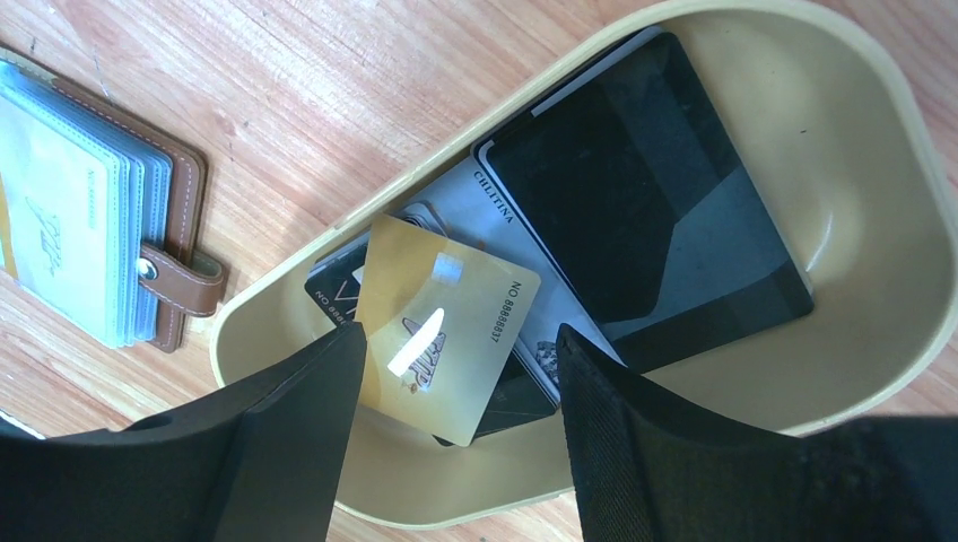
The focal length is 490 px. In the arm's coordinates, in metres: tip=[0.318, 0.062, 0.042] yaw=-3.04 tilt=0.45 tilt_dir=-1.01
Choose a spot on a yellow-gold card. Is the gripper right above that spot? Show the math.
Yellow-gold card: at (447, 296)
Going straight down, the gripper lands at: (462, 316)
Gap right in the picture ~ -0.004 m
Gap up in the picture ~ 0.006 m
Picture right, in the arm's axes = (cos(yaw), sin(yaw)) = (cos(-3.04), sin(-3.04)) = (-0.995, -0.101)
Picture up, in the arm's axes = (-sin(yaw), cos(yaw)) = (0.101, -0.995)
Move = gap right * picture right + gap up * picture up = -0.004 * (-0.995, -0.101) + 0.006 * (0.101, -0.995) = (0.005, -0.006) m
Target = tip + move = (0.318, 0.062) + (0.005, -0.006) = (0.323, 0.056) m
Distance to move = sqrt(0.005**2 + (-0.006)**2) = 0.008 m
Lined up (within 0.02 m)? 0.008 < 0.02, so yes
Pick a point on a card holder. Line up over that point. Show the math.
Card holder: at (181, 276)
Going straight down, the gripper lands at: (462, 316)
Gap right in the picture ~ -0.109 m
Gap up in the picture ~ 0.001 m
Picture right, in the arm's axes = (cos(yaw), sin(yaw)) = (cos(-3.04), sin(-3.04)) = (-0.995, -0.101)
Picture up, in the arm's axes = (-sin(yaw), cos(yaw)) = (0.101, -0.995)
Move = gap right * picture right + gap up * picture up = -0.109 * (-0.995, -0.101) + 0.001 * (0.101, -0.995) = (0.109, 0.010) m
Target = tip + move = (0.318, 0.062) + (0.109, 0.010) = (0.427, 0.072) m
Distance to move = sqrt(0.109**2 + 0.010**2) = 0.109 m
Lined up before moving (within 0.02 m)? 0.109 >= 0.02, so no
